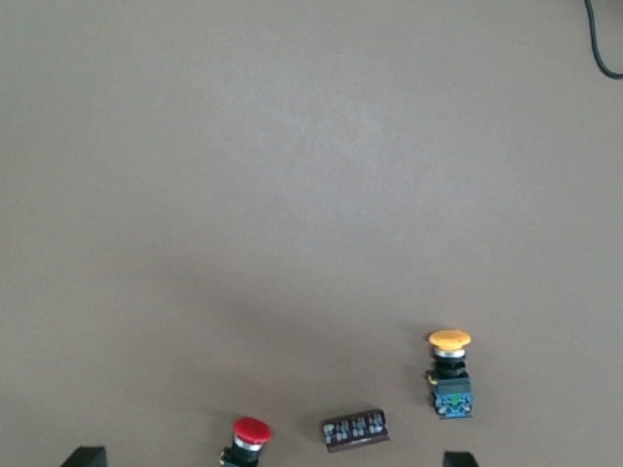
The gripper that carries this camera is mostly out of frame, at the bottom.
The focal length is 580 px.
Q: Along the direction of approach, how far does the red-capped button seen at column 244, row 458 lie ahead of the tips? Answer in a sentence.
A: Measured along the approach axis, the fingertips are short of the red-capped button seen at column 244, row 458 by 37.2 centimeters.
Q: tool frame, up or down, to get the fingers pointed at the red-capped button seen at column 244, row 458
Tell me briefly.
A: Shift down.
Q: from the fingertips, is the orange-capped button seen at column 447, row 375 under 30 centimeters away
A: no
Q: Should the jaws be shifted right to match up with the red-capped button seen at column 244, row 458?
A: no
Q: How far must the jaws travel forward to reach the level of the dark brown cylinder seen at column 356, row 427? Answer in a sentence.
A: The approach depth from the fingertips to the dark brown cylinder seen at column 356, row 427 is about 37.2 centimeters.
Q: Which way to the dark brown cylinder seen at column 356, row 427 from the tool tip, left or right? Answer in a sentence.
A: Aligning the TCP with the dark brown cylinder seen at column 356, row 427 requires a shift to the right.
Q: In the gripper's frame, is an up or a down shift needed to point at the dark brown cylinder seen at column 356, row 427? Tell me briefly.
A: The gripper should go down.
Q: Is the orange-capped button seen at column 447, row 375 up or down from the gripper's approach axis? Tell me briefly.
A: It's down.
